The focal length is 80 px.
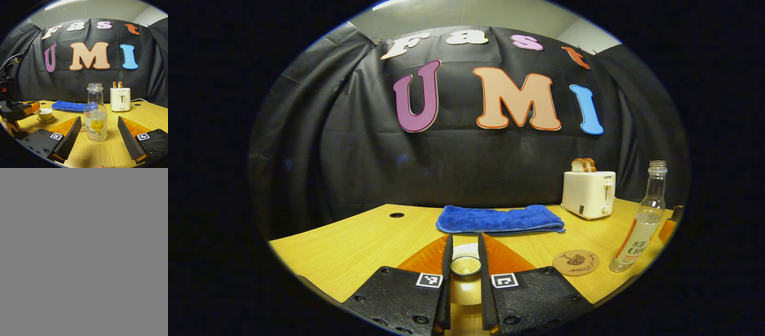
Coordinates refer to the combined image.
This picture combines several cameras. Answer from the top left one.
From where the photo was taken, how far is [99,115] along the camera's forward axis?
0.17 metres

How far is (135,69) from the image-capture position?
0.61 meters

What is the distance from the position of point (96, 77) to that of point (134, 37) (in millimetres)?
766

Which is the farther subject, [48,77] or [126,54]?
[48,77]

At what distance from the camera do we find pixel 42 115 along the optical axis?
0.968ft

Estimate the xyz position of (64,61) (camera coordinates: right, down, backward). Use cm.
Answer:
(-22.3, -27.4, -75.6)

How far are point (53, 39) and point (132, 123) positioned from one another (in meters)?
1.15

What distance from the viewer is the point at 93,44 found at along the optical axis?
0.69m

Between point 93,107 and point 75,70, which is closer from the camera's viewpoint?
point 93,107

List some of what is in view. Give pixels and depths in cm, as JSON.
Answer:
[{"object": "uncovered cup", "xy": [45, 113], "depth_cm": 30.3}, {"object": "bottle", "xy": [95, 114], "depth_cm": 17.1}]

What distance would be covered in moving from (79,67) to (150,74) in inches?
30.59

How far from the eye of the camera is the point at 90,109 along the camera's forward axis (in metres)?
0.18

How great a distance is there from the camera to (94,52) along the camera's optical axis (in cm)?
67.7

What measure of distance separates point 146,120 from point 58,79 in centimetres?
85.3

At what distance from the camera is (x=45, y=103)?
0.75 metres

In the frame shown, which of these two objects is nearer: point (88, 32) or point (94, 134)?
point (94, 134)

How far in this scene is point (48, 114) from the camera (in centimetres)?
31.3

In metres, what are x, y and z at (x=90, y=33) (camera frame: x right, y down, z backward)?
(0.032, -0.671, -0.698)
